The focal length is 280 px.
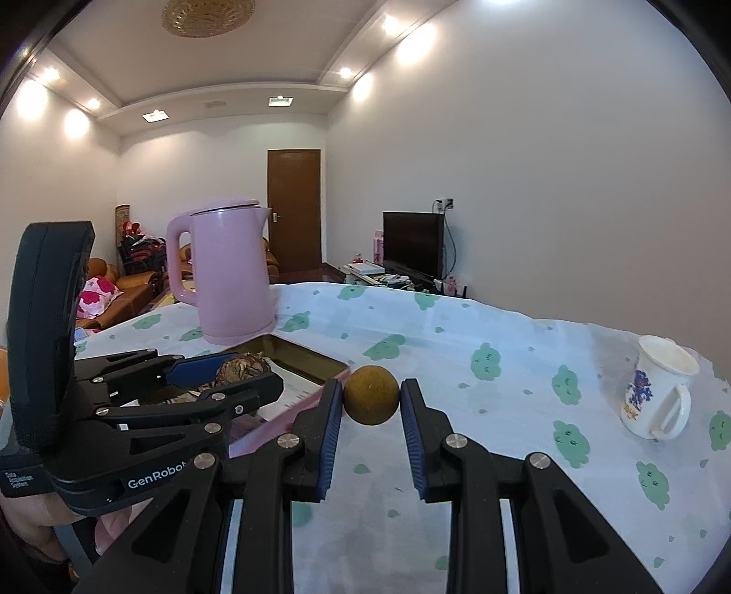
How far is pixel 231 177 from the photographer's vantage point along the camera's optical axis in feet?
11.59

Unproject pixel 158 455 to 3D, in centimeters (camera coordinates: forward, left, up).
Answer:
(6.6, 7.2, -4.8)

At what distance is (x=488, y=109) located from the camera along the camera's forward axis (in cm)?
123.4

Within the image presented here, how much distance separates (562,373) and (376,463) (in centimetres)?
27.8

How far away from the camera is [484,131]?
1.32m

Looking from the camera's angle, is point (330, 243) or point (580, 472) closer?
point (580, 472)

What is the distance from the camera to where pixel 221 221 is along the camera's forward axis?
14.29 inches

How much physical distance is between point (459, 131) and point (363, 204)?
5.204ft

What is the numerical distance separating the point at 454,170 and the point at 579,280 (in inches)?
43.10

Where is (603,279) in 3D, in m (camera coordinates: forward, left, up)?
(0.897, -1.019, 0.156)

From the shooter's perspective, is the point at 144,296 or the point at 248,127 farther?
the point at 248,127

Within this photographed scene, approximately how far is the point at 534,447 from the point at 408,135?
2.44m

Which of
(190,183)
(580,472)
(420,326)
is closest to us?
(580,472)

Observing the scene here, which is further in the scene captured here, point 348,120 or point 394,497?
point 348,120

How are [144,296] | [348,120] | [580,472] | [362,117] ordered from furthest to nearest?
[348,120]
[362,117]
[144,296]
[580,472]

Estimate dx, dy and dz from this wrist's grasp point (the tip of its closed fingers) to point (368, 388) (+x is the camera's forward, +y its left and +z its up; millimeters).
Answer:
(-12, 1, 6)

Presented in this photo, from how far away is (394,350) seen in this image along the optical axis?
400 millimetres

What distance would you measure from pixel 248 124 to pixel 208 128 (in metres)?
0.65

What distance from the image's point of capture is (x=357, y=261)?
105.91 inches

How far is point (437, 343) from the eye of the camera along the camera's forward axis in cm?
39.7

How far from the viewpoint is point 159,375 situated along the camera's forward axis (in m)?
0.14

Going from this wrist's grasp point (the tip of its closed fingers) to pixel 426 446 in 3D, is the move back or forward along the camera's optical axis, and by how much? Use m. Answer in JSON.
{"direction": "back", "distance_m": 0.052}

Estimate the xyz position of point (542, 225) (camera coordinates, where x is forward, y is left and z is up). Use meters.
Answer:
(1.153, -0.864, 0.445)

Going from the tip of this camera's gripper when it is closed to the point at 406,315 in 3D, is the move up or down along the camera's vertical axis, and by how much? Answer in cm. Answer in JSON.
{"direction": "up", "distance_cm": 3.6}

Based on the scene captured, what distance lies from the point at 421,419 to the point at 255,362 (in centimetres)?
11.5

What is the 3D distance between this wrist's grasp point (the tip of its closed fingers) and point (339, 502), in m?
0.12

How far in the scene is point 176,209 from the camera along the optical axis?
3.29 m
